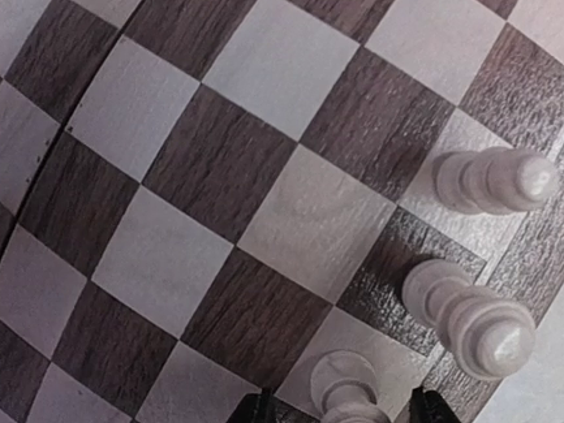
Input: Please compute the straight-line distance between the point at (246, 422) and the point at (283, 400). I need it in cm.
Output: 4.0
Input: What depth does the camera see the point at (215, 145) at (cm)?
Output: 11.6
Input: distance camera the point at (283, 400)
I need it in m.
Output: 0.119
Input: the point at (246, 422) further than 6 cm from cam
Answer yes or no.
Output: Yes
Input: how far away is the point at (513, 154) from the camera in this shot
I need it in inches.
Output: 3.1
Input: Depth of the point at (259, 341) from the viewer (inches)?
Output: 4.7
